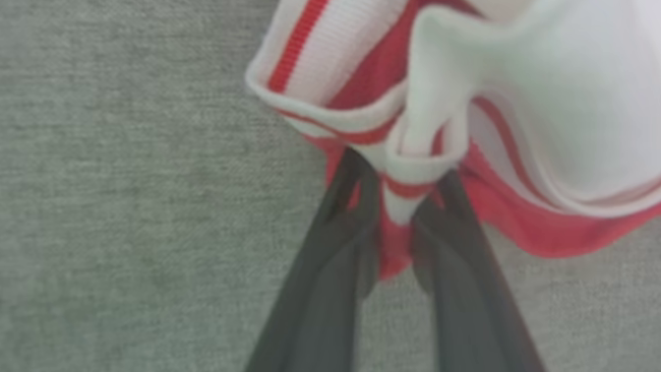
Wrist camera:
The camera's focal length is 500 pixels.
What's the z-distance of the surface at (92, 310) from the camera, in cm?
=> 12 centimeters
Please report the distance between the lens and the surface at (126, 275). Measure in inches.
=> 5 inches
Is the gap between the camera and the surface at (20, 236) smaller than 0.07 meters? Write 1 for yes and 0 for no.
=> 0
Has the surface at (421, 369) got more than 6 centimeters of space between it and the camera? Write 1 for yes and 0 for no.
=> 1
